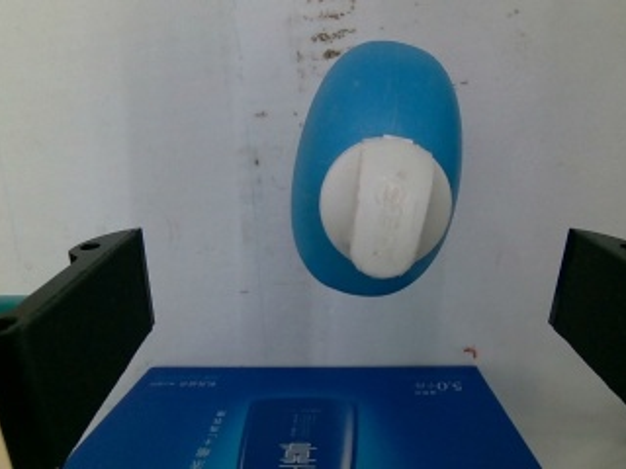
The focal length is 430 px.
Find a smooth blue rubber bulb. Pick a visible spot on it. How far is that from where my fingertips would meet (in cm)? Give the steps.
Where the fingertips would meet: at (351, 258), depth ≈ 11.2 cm
Smooth blue rubber bulb: at (380, 145), depth ≈ 10.3 cm
Forward = object depth − fingertip depth = 10.3 − 11.2 = -0.9 cm
Right of the fingertips ≈ 0.6 cm
Down from the fingertips ≈ -2.8 cm
Straight-line distance = √(forward² + right² + down²) = √((-0.9)² + 0.6² + (-2.8)²) = 3.0 cm
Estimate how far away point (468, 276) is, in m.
0.299
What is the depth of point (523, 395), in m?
0.313
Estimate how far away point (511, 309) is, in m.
0.301
